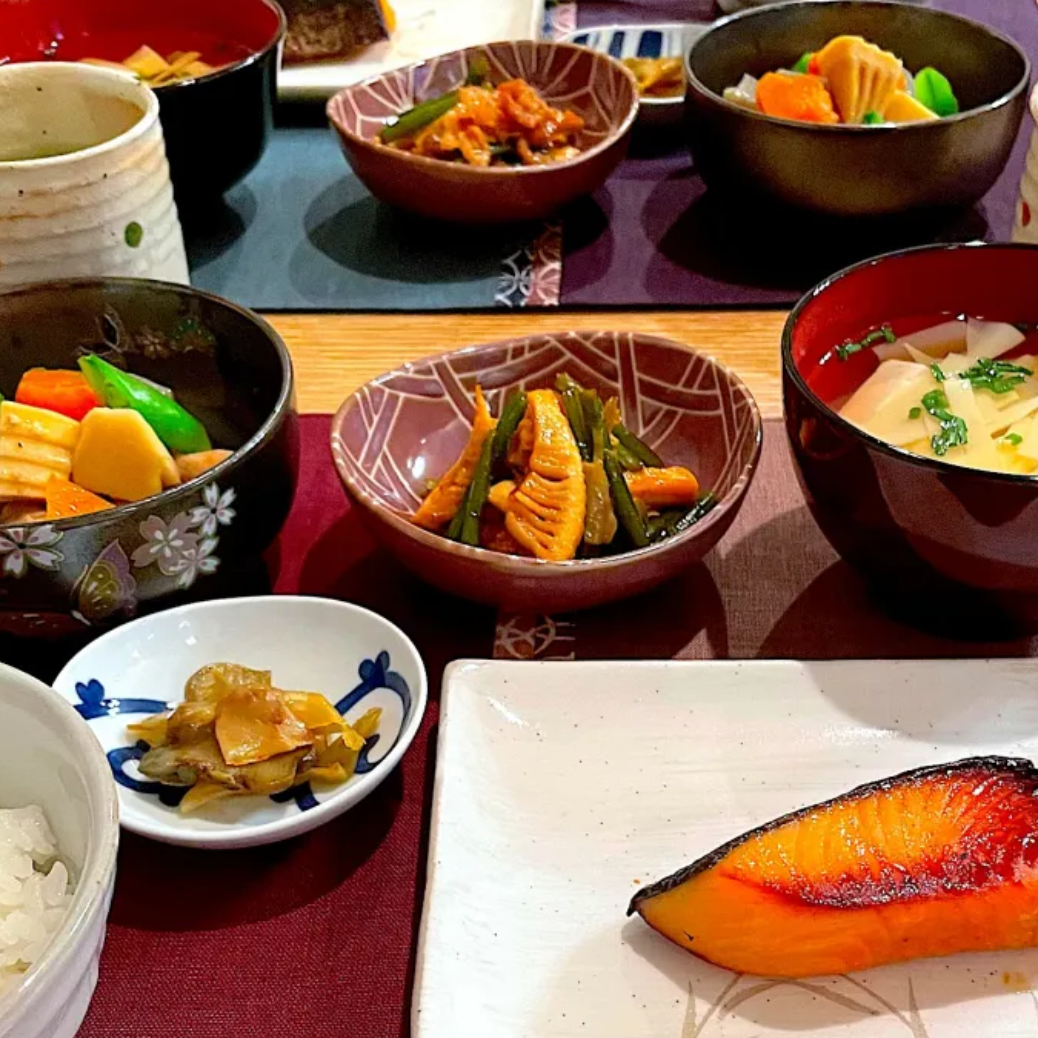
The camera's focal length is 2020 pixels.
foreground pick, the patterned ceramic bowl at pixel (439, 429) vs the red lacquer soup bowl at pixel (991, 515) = red lacquer soup bowl
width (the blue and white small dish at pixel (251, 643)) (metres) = 0.077
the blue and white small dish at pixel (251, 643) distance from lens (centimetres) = 46.4
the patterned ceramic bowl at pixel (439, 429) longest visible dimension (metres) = 0.106
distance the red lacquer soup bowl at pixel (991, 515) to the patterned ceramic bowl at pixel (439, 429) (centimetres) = 15.5
